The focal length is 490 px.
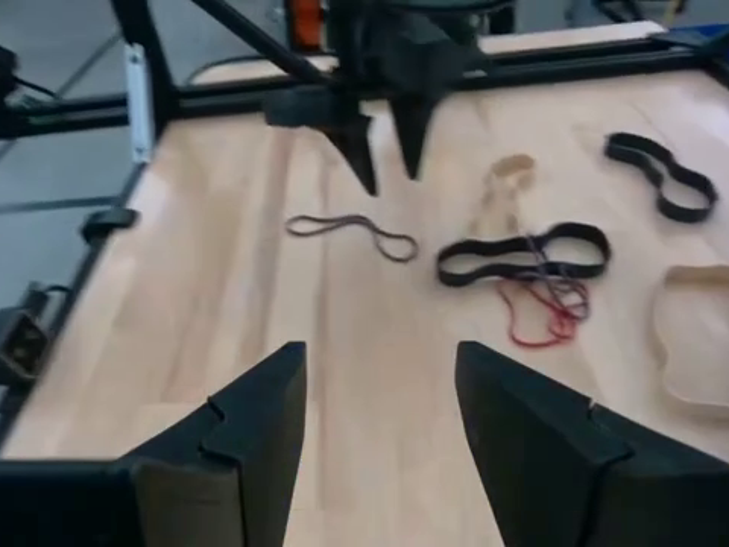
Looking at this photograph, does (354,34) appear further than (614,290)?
No

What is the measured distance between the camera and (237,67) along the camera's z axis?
76.4cm

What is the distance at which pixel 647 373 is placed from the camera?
0.35m

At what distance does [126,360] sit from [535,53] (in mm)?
654

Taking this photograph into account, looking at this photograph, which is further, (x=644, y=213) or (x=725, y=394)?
(x=644, y=213)

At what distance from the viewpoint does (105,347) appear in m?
0.39

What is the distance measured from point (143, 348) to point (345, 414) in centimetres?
17.8

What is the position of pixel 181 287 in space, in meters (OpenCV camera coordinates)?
(-0.167, 0.013, 0.437)

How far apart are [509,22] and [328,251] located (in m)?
2.01

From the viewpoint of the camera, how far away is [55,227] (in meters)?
1.94

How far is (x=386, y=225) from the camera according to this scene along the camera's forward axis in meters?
0.48

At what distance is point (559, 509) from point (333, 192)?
47.7 centimetres

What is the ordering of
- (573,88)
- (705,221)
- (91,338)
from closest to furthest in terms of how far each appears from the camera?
1. (91,338)
2. (705,221)
3. (573,88)

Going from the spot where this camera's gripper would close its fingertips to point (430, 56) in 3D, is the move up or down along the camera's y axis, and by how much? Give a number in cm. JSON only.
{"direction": "up", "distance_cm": 15.6}

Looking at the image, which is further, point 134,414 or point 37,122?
point 37,122

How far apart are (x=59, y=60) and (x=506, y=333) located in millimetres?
3644

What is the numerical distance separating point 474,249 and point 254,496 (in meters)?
0.39

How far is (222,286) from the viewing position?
0.43 metres

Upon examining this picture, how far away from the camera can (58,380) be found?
0.37 meters

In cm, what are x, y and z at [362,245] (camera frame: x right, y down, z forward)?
(-0.3, -2.6, 46.2)

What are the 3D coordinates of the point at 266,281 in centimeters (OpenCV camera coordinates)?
(-8.8, 0.7, 43.5)

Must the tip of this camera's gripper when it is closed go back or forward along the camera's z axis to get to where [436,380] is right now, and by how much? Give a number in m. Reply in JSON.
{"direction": "forward", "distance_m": 0.243}

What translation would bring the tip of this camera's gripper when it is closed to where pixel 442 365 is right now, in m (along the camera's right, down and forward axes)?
(0.053, 0.048, 0.251)

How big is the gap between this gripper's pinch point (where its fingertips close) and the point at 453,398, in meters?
0.25

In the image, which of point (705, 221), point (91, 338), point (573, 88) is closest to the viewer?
point (91, 338)

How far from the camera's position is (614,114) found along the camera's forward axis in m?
0.60

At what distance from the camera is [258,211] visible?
1.676 ft
